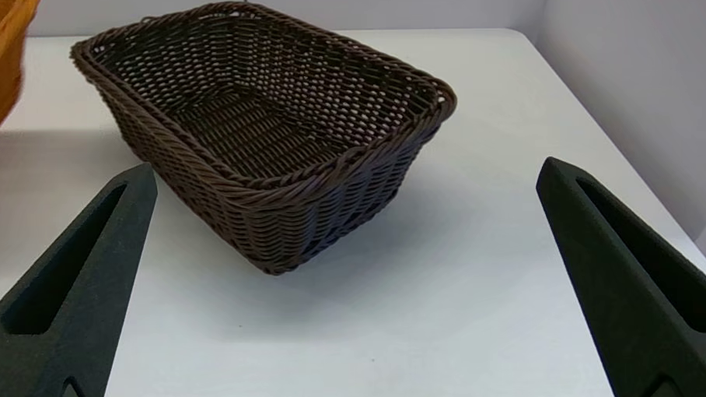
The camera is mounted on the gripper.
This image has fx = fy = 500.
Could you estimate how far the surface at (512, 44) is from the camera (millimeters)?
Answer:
Somewhere near 679 mm.
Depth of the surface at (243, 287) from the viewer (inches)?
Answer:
It's 13.5 in away.
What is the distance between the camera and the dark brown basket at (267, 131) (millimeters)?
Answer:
Maybe 475 mm.
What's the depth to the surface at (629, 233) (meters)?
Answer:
The camera is 0.102 m from the surface at (629, 233).
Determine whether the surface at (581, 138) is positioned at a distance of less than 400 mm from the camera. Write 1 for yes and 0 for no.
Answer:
0
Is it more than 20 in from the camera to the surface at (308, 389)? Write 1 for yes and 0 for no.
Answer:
0
